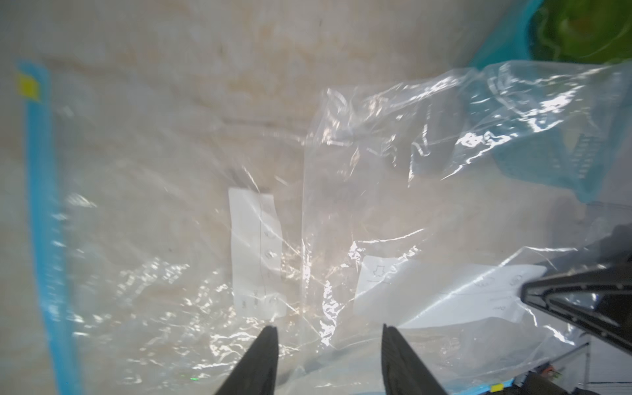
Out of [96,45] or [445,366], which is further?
[445,366]

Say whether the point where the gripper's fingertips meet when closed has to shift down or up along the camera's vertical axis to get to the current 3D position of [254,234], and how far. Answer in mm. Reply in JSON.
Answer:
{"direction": "up", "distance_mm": 24}

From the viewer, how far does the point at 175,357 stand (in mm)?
204

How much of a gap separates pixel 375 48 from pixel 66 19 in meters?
0.275

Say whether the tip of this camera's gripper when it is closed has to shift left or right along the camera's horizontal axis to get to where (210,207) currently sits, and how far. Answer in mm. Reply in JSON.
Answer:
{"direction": "left", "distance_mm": 105}

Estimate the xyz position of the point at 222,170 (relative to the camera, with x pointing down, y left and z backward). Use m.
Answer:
(-0.032, 0.094, -0.208)

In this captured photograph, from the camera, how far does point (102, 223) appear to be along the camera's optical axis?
0.177 metres

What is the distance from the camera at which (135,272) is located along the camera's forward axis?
0.617ft

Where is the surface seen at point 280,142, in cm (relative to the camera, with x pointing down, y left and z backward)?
(-6.2, 4.2, -22.7)

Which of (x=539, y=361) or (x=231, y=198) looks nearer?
(x=231, y=198)

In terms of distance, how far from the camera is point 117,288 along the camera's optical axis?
18.4 centimetres

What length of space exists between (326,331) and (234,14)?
32.5 centimetres

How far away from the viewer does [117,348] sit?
0.187 m

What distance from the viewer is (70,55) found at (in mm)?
164

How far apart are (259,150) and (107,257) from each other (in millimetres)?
150

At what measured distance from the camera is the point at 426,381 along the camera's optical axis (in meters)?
0.064

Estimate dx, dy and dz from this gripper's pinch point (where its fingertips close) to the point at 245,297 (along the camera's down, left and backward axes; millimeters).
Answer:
(36, 79, -130)

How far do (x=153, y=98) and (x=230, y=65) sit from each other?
0.071m

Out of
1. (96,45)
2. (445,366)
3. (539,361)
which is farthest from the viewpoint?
(539,361)

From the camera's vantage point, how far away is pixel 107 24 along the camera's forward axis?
0.171 meters

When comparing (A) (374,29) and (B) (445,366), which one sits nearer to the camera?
(A) (374,29)

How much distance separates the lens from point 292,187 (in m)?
0.235

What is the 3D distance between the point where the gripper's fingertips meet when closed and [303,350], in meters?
0.194

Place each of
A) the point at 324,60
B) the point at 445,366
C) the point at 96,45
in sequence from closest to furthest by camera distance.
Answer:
the point at 96,45 < the point at 324,60 < the point at 445,366

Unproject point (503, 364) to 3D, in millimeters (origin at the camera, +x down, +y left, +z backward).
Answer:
(280, -343, -418)

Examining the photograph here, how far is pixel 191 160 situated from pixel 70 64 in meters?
0.098

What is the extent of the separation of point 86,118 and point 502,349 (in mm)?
661
